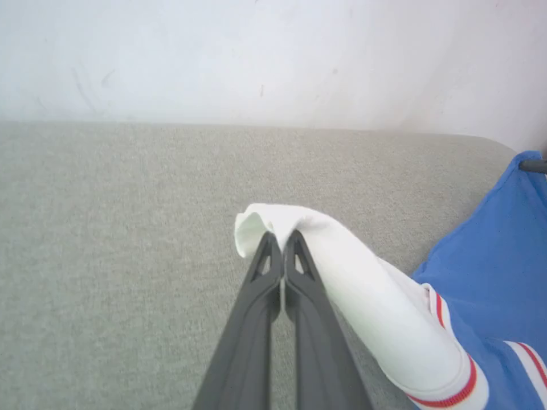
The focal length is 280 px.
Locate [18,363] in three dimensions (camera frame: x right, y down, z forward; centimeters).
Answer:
(-13.1, 8.1, 14.7)

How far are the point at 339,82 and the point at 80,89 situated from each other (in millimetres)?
406

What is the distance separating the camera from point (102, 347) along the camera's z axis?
0.523 feet

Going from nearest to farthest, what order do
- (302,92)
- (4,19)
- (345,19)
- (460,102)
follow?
(4,19) < (345,19) < (302,92) < (460,102)

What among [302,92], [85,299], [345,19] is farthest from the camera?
[302,92]

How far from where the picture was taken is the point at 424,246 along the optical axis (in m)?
0.261

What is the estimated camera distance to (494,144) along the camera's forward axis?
21.77 inches

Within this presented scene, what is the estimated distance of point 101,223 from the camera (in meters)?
0.212

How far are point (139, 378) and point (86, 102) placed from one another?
40.6cm

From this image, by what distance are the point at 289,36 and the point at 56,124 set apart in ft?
1.054

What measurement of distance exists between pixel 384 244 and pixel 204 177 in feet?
0.582

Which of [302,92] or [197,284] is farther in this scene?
[302,92]

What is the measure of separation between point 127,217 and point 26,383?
11.3cm

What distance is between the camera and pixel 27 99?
0.389 metres

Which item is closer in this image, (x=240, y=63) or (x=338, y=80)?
(x=240, y=63)

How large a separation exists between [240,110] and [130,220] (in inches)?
12.82

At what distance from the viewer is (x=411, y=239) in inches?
10.39

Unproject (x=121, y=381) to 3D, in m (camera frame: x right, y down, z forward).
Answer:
(-0.079, 0.092, 0.151)

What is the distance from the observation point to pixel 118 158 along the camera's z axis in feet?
0.892

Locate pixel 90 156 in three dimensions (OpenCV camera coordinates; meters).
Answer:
(-0.169, -0.045, 0.268)

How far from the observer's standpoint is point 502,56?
21.31 inches

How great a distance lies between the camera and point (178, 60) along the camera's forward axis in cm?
40.3

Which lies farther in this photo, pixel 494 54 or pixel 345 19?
pixel 494 54
